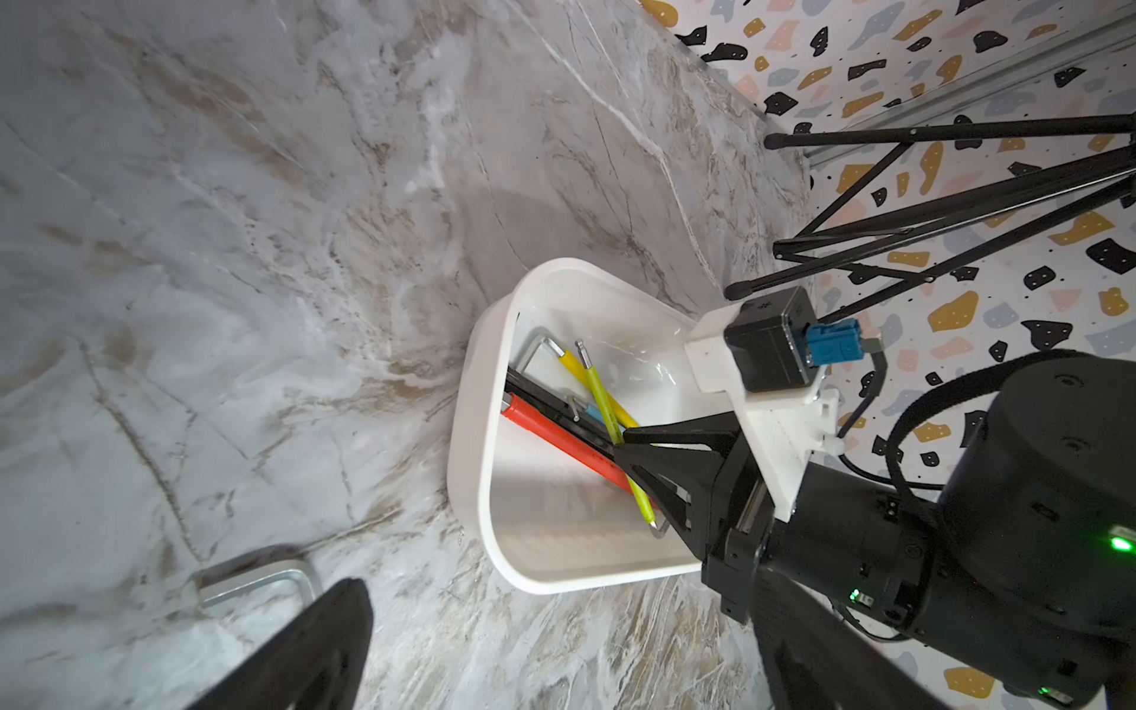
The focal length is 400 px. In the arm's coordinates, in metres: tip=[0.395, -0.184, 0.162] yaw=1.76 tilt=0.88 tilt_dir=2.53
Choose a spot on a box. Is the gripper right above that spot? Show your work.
Box: at (473, 468)
Where the gripper would land: (376, 498)
Error right in the image ~ 0.024 m
Error up in the image ~ 0.017 m
Image right, in the arm's axes = (cos(yaw), sin(yaw)) = (cos(1.76), sin(1.76)) = (-0.188, 0.982)
Image up, in the arm's axes = (-sin(yaw), cos(yaw)) = (-0.982, -0.188)
Move = error right * image right + error up * image up = 0.024 * (-0.188, 0.982) + 0.017 * (-0.982, -0.188) = (-0.021, 0.020) m
New position = tip + move = (0.395, -0.184) + (-0.021, 0.020) = (0.374, -0.164) m
Distance to move = sqrt((-0.021)**2 + 0.020**2) = 0.029 m
Lined up (within 0.02 m)? 0.029 >= 0.02, so no
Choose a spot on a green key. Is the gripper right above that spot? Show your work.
Green key: at (613, 425)
Where the gripper would land: (376, 498)
Error right in the image ~ 0.153 m
Error up in the image ~ 0.032 m
Image right, in the arm's axes = (cos(yaw), sin(yaw)) = (cos(1.76), sin(1.76)) = (-0.188, 0.982)
Image up, in the arm's axes = (-sin(yaw), cos(yaw)) = (-0.982, -0.188)
Move = error right * image right + error up * image up = 0.153 * (-0.188, 0.982) + 0.032 * (-0.982, -0.188) = (-0.060, 0.144) m
New position = tip + move = (0.395, -0.184) + (-0.060, 0.144) = (0.335, -0.040) m
Distance to move = sqrt((-0.060)**2 + 0.144**2) = 0.156 m
Lined up (within 0.02 m)? 0.156 >= 0.02, so no
